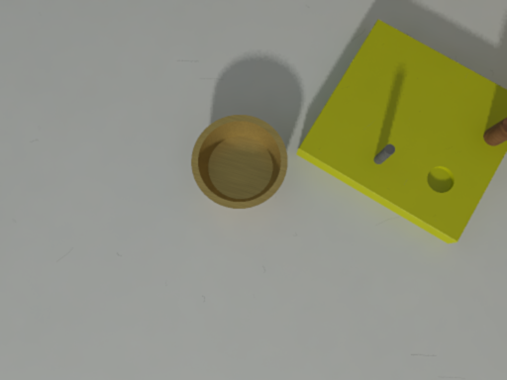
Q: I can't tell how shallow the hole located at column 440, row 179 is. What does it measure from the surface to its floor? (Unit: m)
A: approx. 0.005 metres
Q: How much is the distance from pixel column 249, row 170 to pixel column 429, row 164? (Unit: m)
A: approx. 0.113 metres
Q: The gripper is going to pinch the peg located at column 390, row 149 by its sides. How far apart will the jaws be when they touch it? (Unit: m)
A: approx. 0.006 metres
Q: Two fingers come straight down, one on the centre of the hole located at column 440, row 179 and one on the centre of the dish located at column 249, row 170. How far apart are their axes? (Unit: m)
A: approx. 0.125 metres
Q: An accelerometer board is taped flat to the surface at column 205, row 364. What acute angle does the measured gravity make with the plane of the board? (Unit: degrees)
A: approx. 90°
